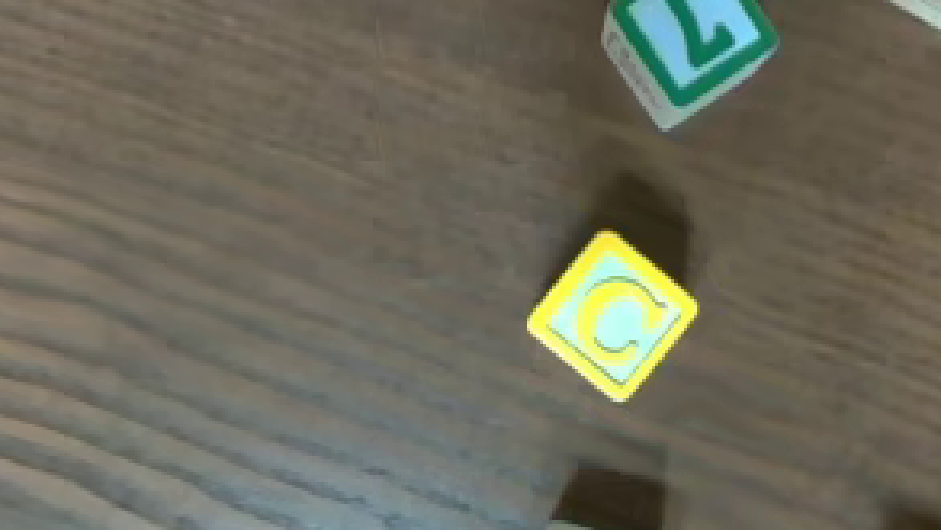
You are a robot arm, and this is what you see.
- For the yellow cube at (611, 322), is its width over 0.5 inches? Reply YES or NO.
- YES
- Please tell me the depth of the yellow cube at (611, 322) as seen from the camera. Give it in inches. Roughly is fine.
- about 10 inches
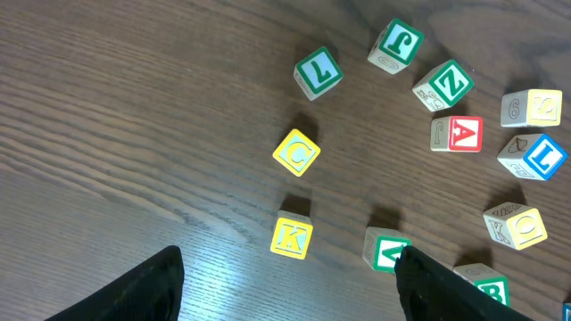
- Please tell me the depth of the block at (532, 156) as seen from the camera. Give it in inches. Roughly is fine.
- about 10 inches
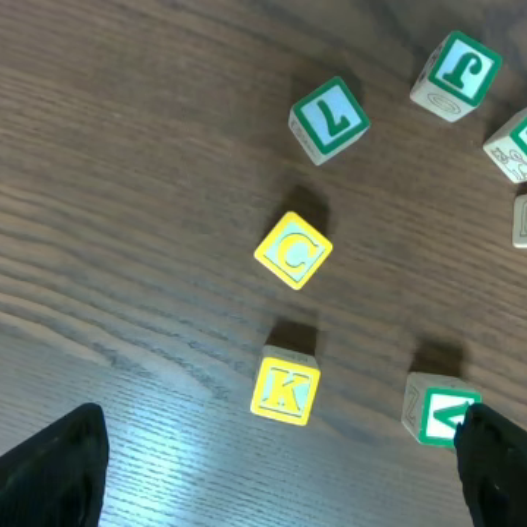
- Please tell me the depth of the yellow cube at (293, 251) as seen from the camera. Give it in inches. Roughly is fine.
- about 9 inches
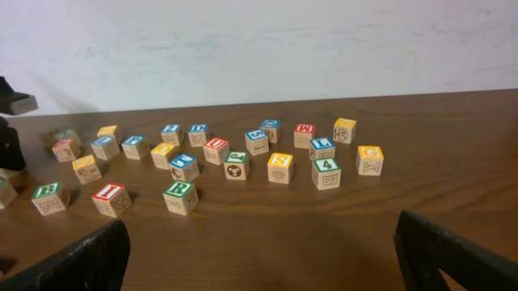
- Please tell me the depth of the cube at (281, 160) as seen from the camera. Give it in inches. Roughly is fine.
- about 14 inches
